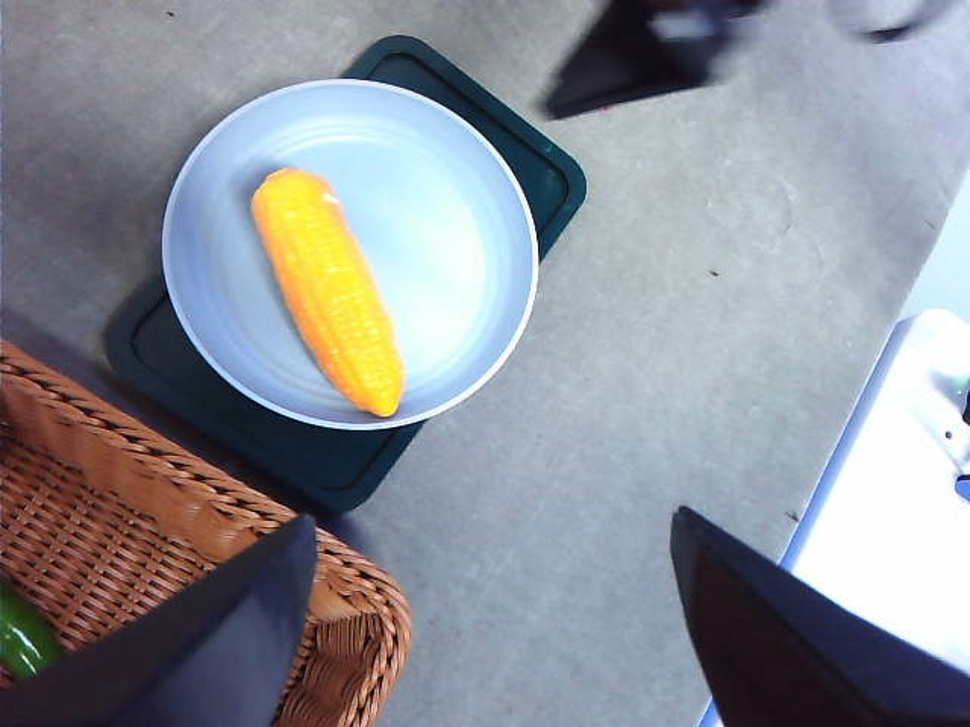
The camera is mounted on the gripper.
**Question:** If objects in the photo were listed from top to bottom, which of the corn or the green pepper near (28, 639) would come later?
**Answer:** The green pepper

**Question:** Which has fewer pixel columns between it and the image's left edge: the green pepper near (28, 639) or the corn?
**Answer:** The green pepper

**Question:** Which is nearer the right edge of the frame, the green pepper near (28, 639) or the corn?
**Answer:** The corn

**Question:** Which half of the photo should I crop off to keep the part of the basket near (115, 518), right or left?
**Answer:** Right

